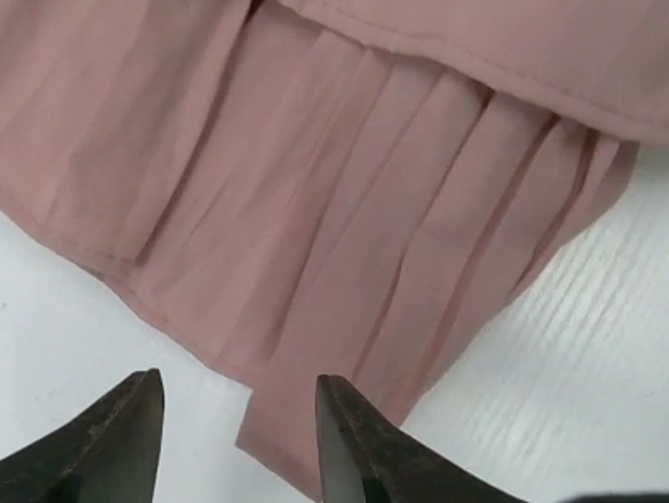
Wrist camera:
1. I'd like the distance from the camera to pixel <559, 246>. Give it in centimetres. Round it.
20 centimetres
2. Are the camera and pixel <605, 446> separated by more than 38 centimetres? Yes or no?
No
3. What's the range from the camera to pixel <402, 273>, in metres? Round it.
0.20 metres
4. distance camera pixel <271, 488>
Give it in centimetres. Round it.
23 centimetres
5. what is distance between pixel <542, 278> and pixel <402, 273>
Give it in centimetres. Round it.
5 centimetres
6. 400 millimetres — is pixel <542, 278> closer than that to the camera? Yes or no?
Yes
